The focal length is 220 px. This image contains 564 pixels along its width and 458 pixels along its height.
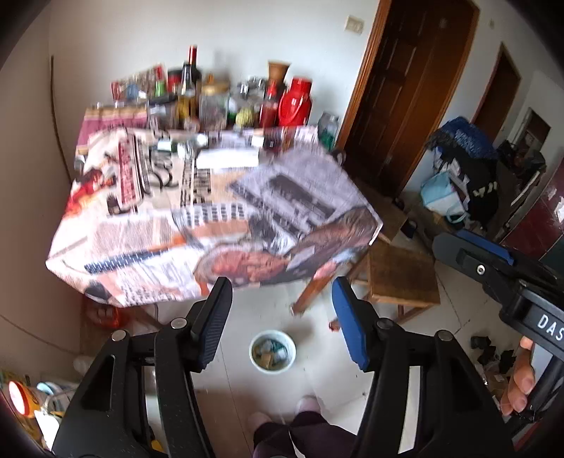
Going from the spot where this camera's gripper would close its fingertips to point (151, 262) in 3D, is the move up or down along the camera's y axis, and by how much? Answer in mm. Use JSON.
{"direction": "down", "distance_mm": 28}

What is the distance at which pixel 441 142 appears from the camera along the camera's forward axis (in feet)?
3.907

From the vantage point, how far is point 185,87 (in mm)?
569

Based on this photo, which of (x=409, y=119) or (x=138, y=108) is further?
(x=409, y=119)

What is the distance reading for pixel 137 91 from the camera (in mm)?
616

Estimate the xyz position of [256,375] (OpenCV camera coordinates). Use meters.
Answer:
(-0.117, 0.672, 0.809)

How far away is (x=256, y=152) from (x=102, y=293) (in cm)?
53.2

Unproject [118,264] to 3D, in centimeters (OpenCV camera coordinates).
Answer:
(-30.3, 7.0, 31.3)

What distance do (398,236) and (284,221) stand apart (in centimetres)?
135.2

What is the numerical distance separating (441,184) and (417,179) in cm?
47.2

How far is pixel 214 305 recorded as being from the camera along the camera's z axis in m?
0.089

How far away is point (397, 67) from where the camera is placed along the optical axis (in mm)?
1260

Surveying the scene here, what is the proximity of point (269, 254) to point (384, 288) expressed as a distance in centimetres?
50.5

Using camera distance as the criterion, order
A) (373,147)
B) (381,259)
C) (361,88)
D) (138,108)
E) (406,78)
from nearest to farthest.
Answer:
1. (138,108)
2. (381,259)
3. (361,88)
4. (406,78)
5. (373,147)

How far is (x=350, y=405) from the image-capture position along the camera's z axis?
0.747 meters

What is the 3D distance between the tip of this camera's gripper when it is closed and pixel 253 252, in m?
0.274

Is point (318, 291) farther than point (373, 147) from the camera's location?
No

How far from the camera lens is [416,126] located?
1.372m

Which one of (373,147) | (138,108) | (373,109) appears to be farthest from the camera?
(373,147)

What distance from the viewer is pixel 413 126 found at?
4.586ft

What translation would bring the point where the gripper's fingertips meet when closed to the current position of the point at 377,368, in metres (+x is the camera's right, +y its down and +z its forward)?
(0.034, 0.016, -0.071)

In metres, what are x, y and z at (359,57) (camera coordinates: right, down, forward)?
(0.385, -0.848, 0.784)

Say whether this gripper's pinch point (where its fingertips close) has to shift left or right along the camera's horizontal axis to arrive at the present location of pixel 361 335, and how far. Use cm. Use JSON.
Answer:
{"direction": "right", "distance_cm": 3.1}

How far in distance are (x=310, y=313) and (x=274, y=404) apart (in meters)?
0.508

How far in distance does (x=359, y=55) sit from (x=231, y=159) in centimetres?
89.3

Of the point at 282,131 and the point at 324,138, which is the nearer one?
the point at 282,131

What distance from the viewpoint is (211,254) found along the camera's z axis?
0.368 m
